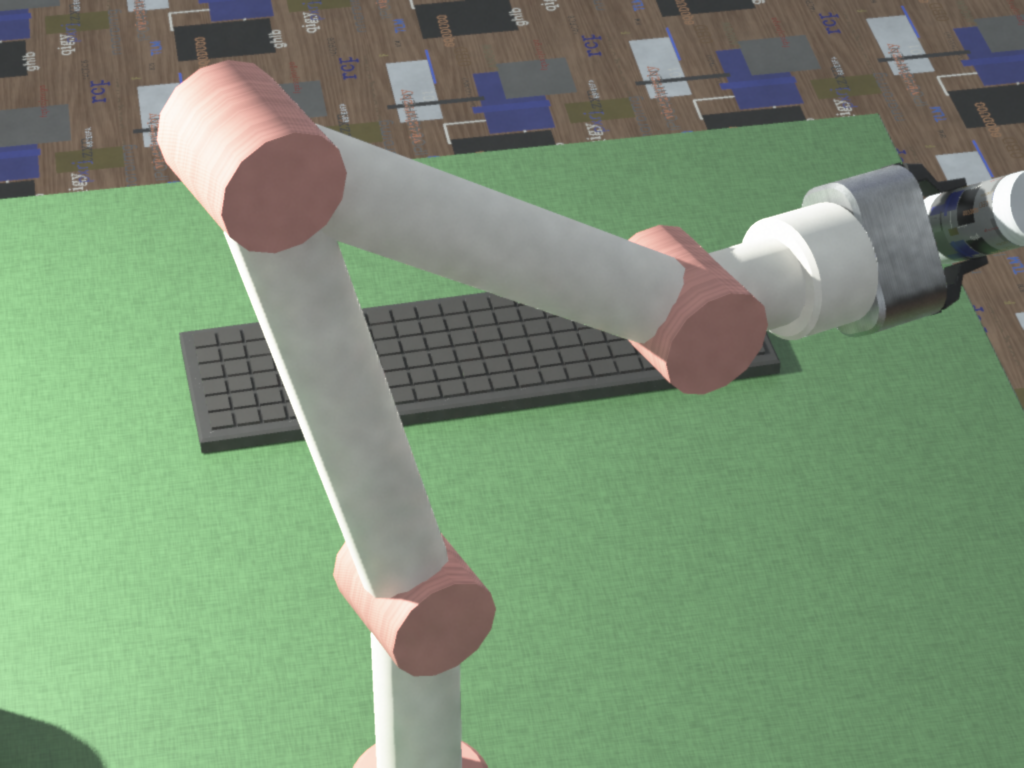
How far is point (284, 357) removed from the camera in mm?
1416

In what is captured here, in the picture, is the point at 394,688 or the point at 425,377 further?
the point at 425,377

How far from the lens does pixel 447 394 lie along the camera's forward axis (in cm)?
200.5

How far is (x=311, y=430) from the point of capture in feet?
4.781

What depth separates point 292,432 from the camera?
6.506 feet

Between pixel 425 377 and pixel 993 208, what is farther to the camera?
pixel 425 377

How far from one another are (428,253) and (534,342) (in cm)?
65.6

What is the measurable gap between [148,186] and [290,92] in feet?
5.610

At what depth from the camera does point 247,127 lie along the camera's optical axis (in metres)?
1.305

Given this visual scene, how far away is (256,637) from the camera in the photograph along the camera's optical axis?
1835 mm

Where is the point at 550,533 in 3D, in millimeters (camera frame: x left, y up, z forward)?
(-27, -104, 1914)

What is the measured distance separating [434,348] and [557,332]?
3.71 inches

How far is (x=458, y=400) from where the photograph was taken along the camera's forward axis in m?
2.004

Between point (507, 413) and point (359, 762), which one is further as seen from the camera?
point (507, 413)

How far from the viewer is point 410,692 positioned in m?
1.605

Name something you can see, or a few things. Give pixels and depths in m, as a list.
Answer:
- bottle [978, 218]: 1.619 m

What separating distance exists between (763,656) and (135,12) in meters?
2.496

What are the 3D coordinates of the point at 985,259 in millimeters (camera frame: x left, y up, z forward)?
(-286, 75, 1652)
